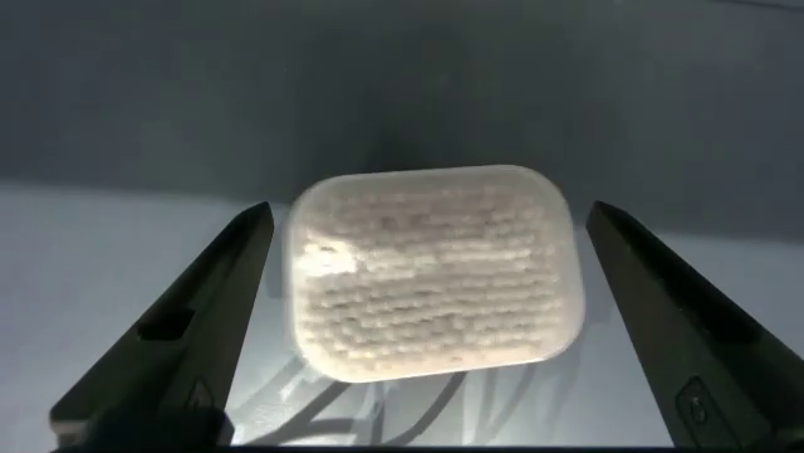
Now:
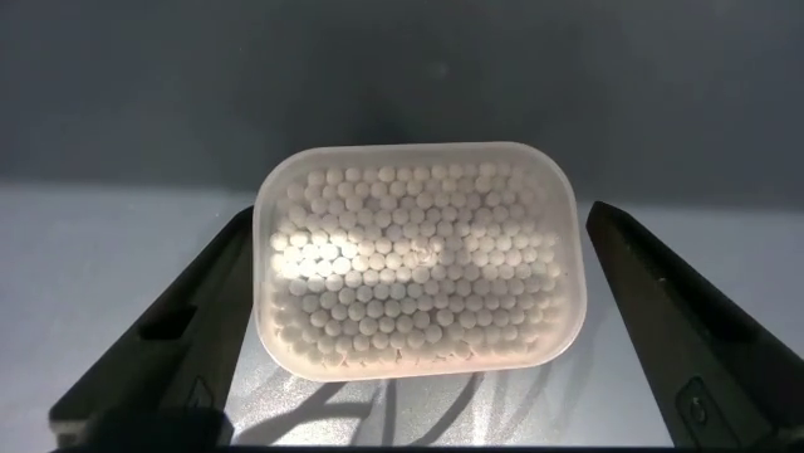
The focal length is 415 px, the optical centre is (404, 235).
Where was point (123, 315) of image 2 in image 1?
hidden
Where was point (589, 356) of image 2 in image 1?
[576, 357]
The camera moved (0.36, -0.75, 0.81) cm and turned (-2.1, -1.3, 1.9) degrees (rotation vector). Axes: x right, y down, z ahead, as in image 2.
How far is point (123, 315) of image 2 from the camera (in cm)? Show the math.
In image 1: hidden, so can't triangulate
Depth ≈ 17.9 cm
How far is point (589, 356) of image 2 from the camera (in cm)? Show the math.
In image 1: (576, 357)
Lens distortion: small
Without the rotation = (576, 357) rotated by (2.1, 1.3, -1.9) degrees = (589, 336)
Shift in y = 336 − 356 = -20 px
Pixels from centre = 336 − 235 = 101 px
Depth = (focal length × move down − pixels from centre × move ahead) / shift = (415 × (-0.75) − 101 × 0.81) / (-20) = (-311.25 − 81.81) / (-20) = -393.06 / (-20) = 19.7 cm
